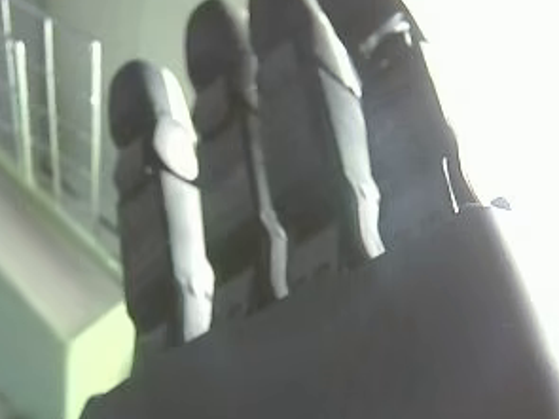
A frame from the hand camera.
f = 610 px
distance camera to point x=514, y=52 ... 40.6 centimetres
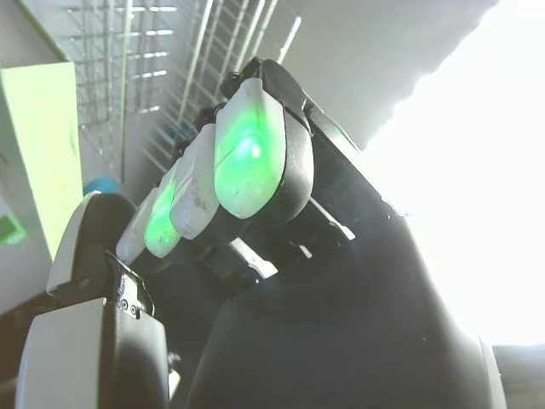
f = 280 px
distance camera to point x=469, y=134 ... 38.2 centimetres
